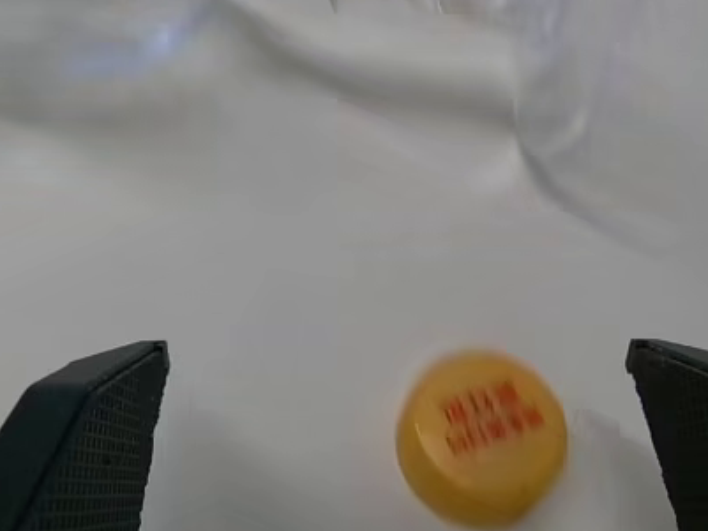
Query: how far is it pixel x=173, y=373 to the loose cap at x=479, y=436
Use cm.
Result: roughly 5.2 cm
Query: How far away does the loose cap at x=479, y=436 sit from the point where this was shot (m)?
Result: roughly 0.110 m
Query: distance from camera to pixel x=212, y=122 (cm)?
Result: roughly 16.5 cm
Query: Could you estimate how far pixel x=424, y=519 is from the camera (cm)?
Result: roughly 11.2 cm
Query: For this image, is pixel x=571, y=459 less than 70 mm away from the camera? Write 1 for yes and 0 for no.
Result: 0
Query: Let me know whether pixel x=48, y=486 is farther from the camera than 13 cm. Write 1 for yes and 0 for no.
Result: 0
